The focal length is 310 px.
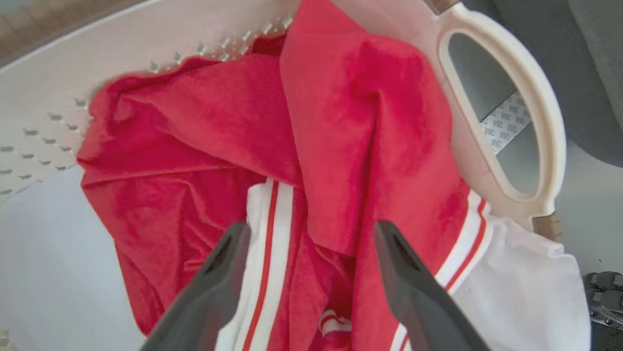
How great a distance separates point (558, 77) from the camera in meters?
0.284

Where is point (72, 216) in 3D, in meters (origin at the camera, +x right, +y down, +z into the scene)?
(-0.155, 0.026, 0.191)

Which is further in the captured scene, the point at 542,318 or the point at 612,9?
the point at 612,9

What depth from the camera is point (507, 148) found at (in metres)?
0.338

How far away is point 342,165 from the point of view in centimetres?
12.8

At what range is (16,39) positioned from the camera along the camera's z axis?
0.100 m

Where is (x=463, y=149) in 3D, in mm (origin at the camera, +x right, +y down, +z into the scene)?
(83, -14, 171)

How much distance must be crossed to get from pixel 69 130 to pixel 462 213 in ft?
0.649

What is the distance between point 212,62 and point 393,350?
17.1cm

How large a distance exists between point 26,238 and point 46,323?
5.3 centimetres

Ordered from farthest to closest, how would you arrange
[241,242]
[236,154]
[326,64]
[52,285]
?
1. [52,285]
2. [236,154]
3. [326,64]
4. [241,242]

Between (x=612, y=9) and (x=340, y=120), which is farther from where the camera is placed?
(x=612, y=9)

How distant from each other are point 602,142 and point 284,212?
0.321m

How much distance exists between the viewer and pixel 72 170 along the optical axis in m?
0.183

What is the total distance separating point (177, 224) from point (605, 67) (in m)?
0.332

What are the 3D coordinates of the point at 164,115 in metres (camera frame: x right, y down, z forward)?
(-0.077, -0.031, 0.162)

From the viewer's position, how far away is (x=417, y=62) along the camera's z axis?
134 mm

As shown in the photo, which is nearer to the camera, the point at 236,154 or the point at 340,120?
the point at 340,120

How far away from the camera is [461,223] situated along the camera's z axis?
0.140 metres

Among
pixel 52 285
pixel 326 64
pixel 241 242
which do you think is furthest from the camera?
pixel 52 285

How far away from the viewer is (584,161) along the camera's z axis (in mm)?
383

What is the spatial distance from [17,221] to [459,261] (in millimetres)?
243

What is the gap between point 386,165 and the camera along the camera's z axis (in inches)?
4.91
